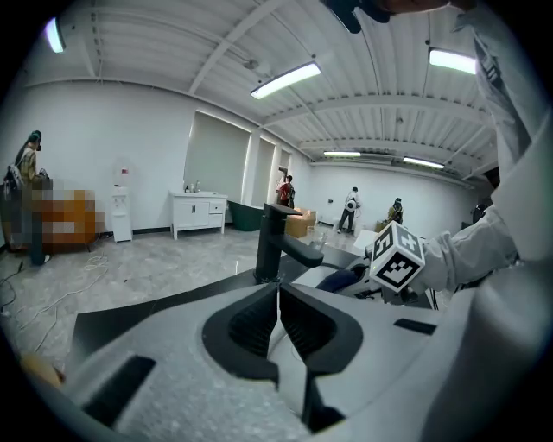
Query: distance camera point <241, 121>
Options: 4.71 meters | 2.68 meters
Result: 2.68 meters
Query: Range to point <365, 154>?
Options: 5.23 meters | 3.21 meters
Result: 3.21 meters
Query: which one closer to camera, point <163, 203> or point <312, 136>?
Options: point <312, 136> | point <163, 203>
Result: point <163, 203>
